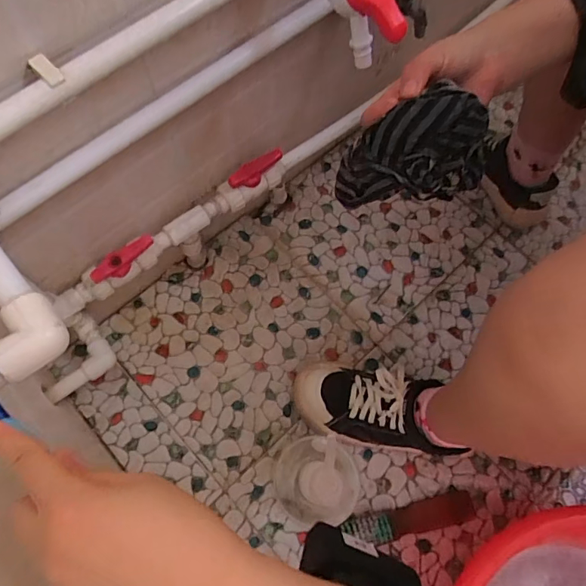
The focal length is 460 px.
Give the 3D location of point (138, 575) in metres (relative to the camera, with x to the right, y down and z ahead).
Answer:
(-0.070, 0.127, 0.206)

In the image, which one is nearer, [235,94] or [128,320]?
[235,94]

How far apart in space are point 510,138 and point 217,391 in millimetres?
591

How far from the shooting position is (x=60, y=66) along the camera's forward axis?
1.160 feet

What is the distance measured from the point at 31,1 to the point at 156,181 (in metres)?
0.240

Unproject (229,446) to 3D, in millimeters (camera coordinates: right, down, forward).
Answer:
(-89, 215, 640)

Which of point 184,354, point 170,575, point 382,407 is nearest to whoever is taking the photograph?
point 170,575

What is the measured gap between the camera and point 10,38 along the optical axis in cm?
31.6

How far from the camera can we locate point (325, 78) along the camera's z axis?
63.4 centimetres

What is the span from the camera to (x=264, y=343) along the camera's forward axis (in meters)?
0.692

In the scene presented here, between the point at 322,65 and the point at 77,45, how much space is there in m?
0.341

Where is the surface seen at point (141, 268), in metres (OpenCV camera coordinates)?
(-0.191, -0.031, 0.577)

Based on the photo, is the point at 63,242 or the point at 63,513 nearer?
the point at 63,513

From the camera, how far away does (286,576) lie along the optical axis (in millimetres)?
219

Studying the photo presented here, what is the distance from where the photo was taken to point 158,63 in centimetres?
41.9

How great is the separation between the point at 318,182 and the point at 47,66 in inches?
20.37

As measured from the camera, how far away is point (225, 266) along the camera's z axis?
729 millimetres

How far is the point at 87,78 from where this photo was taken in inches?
13.89

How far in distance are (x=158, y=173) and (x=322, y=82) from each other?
0.892 ft

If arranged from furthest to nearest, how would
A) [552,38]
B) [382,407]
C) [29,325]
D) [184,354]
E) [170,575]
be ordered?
[184,354]
[382,407]
[552,38]
[29,325]
[170,575]

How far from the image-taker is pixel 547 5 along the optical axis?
0.353 m

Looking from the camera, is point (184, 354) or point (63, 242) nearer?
point (63, 242)

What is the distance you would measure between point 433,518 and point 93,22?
67.5 cm
